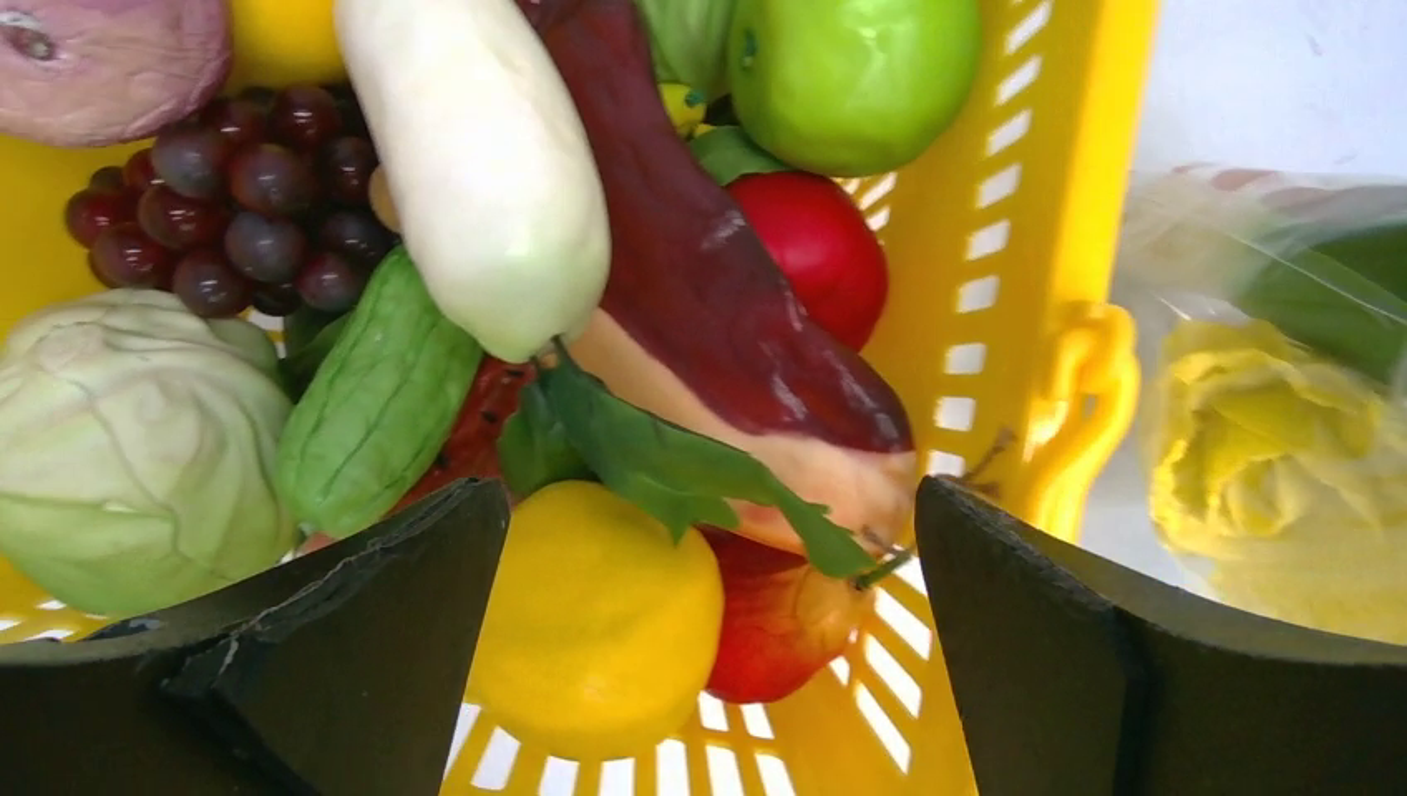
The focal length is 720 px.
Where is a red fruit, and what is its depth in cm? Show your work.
Location: (822, 249)
Endpoints: (774, 172), (875, 324)
Apparent size = sqrt((875 - 774)^2 + (324 - 172)^2) = 182 px
Real size: about 6.4 cm
Distance from the camera = focal length * real size / apparent size = 720 * 6.4 / 182 = 25.3 cm
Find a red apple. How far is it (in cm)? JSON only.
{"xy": [780, 622], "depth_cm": 22.0}
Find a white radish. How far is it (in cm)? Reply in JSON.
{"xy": [481, 166], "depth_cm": 17.6}
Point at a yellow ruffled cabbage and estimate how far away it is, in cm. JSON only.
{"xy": [1245, 431], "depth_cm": 26.9}
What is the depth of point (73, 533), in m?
0.185
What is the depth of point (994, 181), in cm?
20.2
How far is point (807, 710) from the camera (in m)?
0.237
